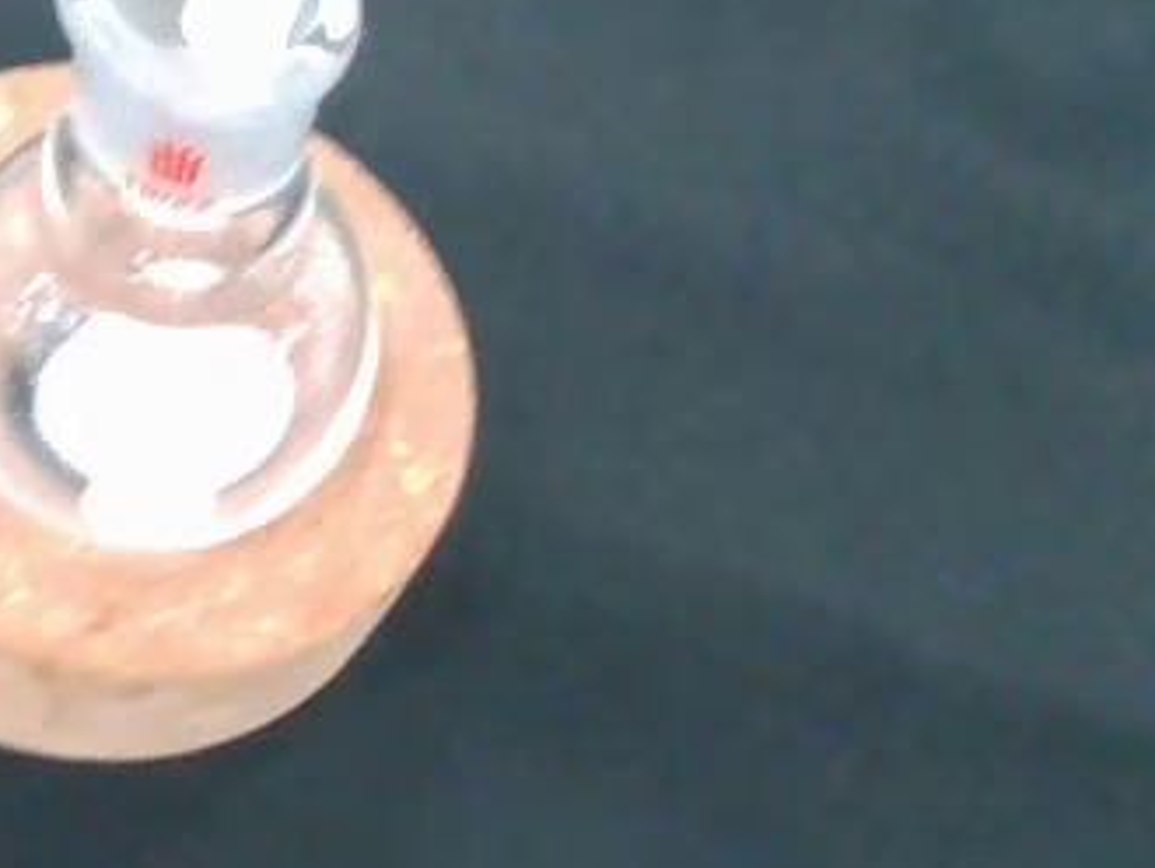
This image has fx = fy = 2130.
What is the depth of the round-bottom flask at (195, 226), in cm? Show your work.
Physical size ≈ 4.1 cm
Edges: (15, 150), (370, 301)
Size in the image = √((370 - 15)² + (301 - 150)²) = 386 px
Depth = focal length · physical size / size in the image = 2130 · 4.1 / 386 = 22.6 cm
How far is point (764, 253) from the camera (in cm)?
32.6
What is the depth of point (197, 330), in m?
0.226
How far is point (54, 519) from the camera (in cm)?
23.0
